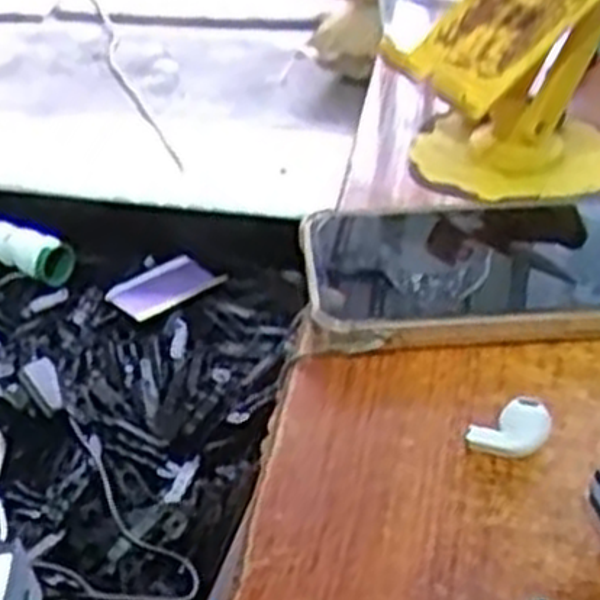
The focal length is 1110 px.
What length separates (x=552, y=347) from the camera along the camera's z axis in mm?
373

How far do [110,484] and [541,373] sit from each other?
1.705 ft

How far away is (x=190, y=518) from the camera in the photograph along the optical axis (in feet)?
2.572

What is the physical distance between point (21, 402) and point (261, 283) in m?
0.259

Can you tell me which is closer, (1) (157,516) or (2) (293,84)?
(1) (157,516)

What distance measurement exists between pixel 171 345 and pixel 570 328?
615mm

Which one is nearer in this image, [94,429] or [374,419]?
[374,419]

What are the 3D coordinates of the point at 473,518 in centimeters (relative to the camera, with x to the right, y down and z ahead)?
(4.9, 6.2, 30.9)

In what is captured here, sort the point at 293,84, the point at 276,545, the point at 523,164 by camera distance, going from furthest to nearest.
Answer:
the point at 293,84 → the point at 523,164 → the point at 276,545

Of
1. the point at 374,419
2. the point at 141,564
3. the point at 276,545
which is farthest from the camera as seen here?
the point at 141,564

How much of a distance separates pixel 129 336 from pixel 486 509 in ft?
2.295

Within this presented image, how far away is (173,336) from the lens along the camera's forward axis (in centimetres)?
96.1

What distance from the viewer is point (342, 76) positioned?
2088 millimetres

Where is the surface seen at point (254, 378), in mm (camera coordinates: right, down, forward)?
(-38, 65, 909)

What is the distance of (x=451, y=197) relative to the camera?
0.474m

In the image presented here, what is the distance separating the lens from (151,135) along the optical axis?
1.972 metres

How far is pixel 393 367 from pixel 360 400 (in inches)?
0.80

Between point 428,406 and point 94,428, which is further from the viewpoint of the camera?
point 94,428

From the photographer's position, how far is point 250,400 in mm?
883

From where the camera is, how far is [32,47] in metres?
2.420

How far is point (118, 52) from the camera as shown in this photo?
7.522 feet

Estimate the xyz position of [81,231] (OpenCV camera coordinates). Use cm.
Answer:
(-21.2, -6.6, 109.3)

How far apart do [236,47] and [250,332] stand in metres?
1.515
